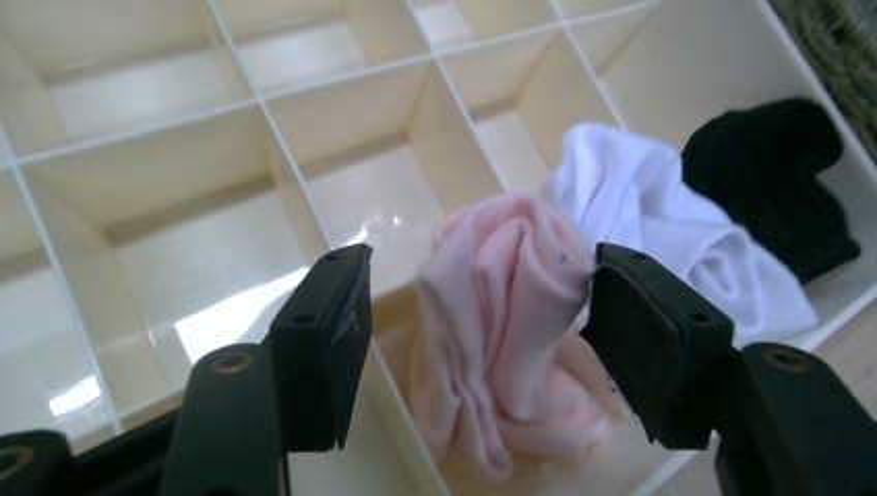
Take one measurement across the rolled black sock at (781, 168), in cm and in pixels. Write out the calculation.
Real span ≈ 5.3 cm
Endpoints: (719, 116), (846, 224)
Span in the image = sqrt((846 - 719)^2 + (224 - 116)^2) = 167 px
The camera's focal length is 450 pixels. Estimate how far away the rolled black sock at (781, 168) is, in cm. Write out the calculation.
Distance = focal length * real span / span in the image = 450 * 5.3 / 167 = 14.3 cm
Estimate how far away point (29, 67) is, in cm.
14.7
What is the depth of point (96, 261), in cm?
12.4
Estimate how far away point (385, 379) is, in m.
0.101
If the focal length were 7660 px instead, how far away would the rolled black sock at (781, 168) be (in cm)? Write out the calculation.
Distance = focal length * real span / span in the image = 7660 * 5.3 / 167 = 243.1 cm
